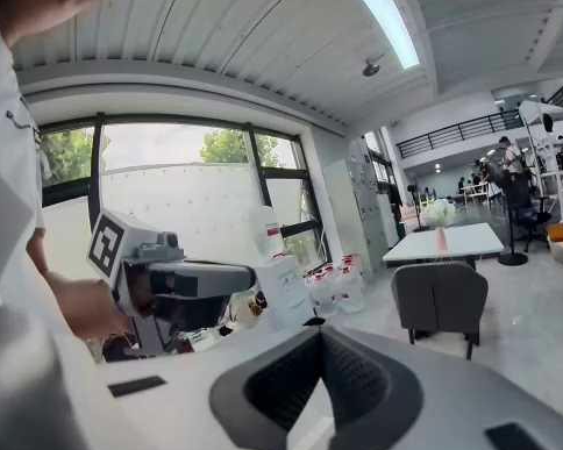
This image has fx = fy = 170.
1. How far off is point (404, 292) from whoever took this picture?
approximately 0.60 m
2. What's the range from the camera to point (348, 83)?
approximately 2.01 m
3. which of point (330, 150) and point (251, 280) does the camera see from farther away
point (330, 150)
